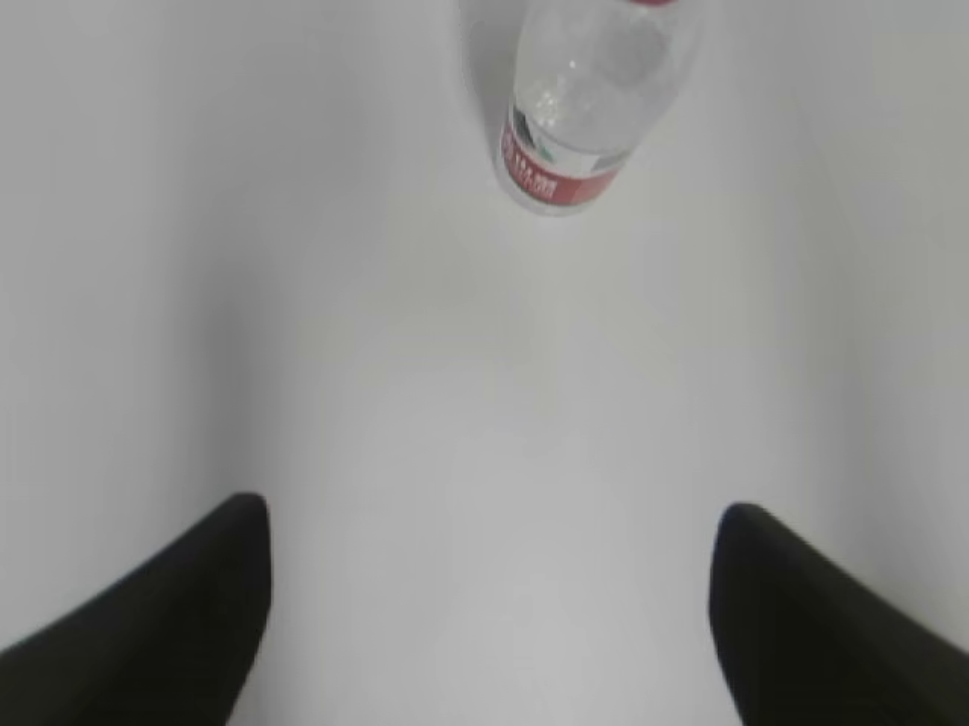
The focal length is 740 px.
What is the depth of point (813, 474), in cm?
39.6
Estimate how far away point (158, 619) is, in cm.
8.2
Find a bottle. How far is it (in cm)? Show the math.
Location: (582, 115)
Opposite edges: (513, 84), (660, 112)
Size in the image = √((660 - 513)² + (112 - 84)²) = 150 px
Actual size ≈ 5.9 cm
Distance from the camera = focal length × actual size / size in the image = 740 × 5.9 / 150 = 29.1 cm
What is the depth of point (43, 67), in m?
0.406
